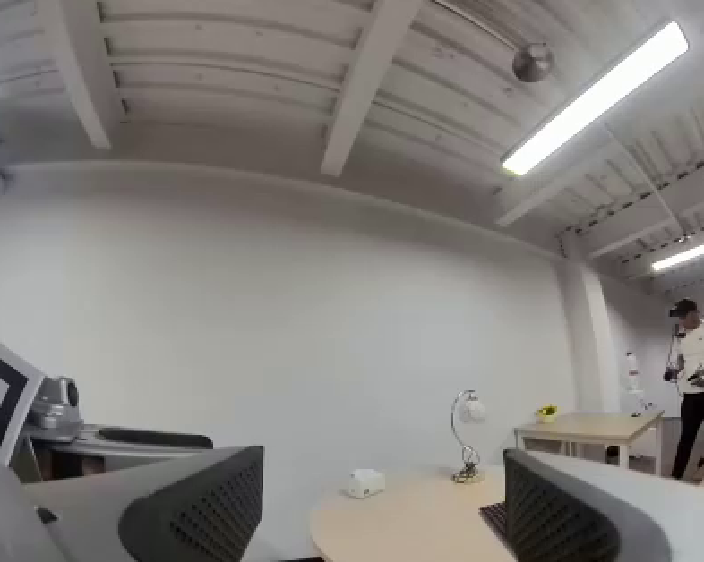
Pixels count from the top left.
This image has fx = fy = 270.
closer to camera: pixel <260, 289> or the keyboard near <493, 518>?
The keyboard near <493, 518>

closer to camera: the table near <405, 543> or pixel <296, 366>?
The table near <405, 543>

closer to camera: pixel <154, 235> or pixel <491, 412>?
Pixel <154, 235>

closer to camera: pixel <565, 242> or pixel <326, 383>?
Pixel <326, 383>

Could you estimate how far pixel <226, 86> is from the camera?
~1.51 metres

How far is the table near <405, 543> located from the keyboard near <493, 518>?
~0.29 metres

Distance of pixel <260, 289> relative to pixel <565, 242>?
~3.56 metres

